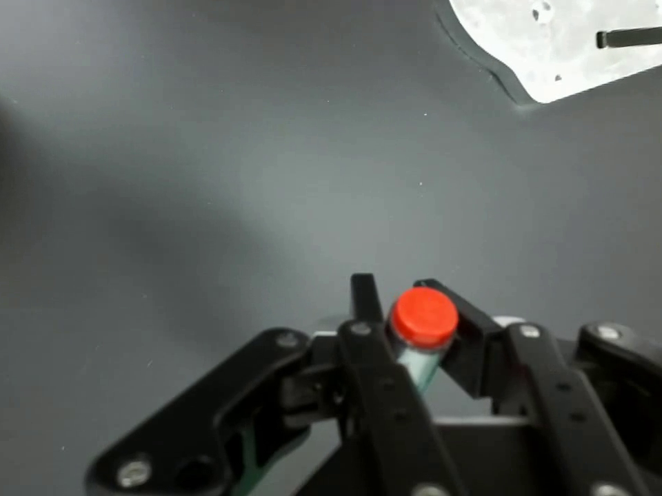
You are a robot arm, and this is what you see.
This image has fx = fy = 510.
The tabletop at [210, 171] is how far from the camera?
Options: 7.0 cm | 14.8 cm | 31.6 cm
31.6 cm
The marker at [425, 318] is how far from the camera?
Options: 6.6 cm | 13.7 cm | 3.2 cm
13.7 cm
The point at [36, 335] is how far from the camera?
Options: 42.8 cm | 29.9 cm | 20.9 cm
29.9 cm
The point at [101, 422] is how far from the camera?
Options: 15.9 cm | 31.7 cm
31.7 cm
